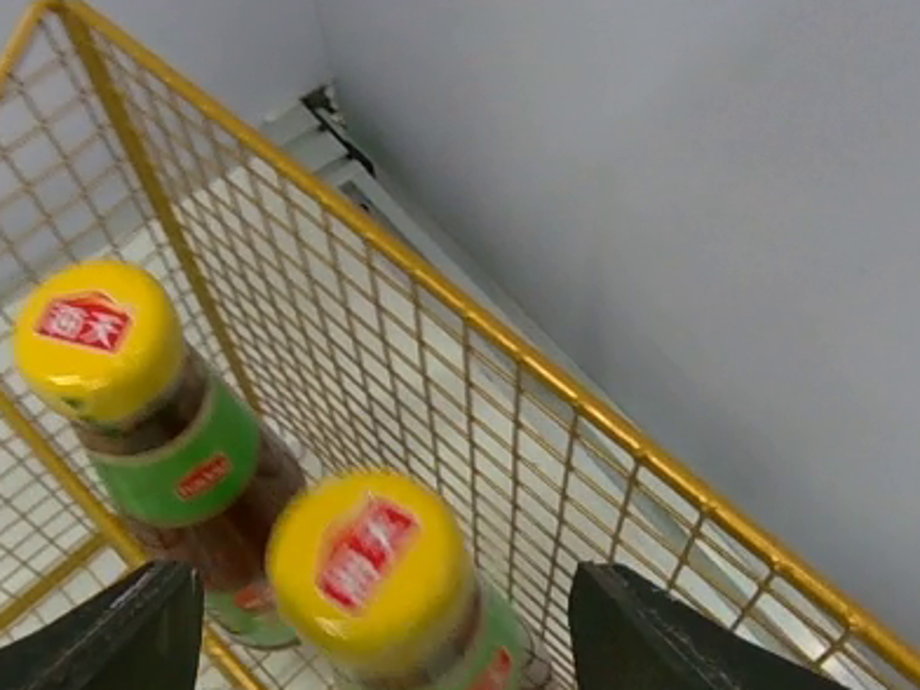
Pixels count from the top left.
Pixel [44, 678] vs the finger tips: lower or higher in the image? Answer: Lower
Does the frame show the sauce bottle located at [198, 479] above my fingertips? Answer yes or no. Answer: Yes
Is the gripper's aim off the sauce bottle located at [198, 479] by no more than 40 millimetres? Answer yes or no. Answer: No
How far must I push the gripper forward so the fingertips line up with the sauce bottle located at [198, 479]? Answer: 57 millimetres
